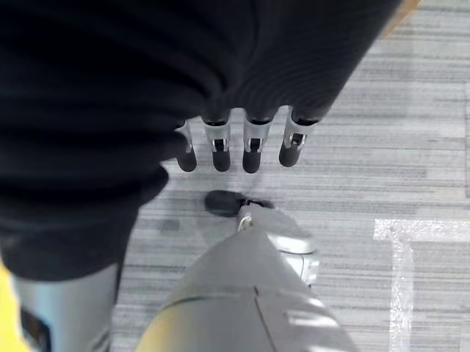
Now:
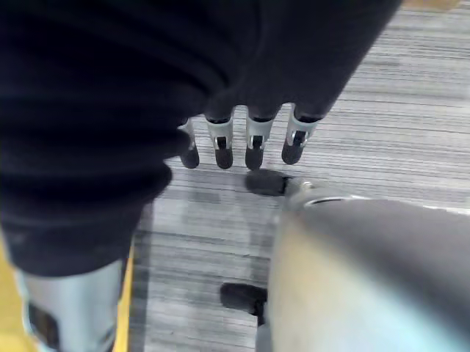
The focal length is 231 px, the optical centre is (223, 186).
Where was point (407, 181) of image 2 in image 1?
[358, 197]
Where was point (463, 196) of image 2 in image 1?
[413, 208]
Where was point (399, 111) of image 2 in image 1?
[345, 132]
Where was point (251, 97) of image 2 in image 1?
on the gripper
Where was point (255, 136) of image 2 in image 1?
on the gripper
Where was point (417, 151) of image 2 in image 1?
[365, 168]
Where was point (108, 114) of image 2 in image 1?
on the gripper
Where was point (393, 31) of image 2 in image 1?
hidden
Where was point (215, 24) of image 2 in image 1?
on the gripper
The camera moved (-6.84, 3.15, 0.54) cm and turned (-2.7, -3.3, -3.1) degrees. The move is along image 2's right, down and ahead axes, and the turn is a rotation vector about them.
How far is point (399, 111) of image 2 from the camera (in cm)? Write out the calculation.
Same point in image 1: (345, 132)
Lens distortion: small
Corrected for the turn = (345, 132) rotated by (2.7, 3.3, 3.1) degrees = (367, 126)
Disparity in x = 367 − 399 = -32 px
Pixels from centre = 367 − 223 = 144 px
Depth = (focal length × move right − pixels from centre × move ahead) / disparity = (231 × (-6.84) − 144 × 0.54) / (-32) = (-1580.04 − 77.76) / (-32) = -1657.8 / (-32) = 51.8 cm
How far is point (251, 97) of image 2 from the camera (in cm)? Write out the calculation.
Same point in image 1: it moves with the camera, so can't triangulate
Estimated depth ≈ 10.6 cm
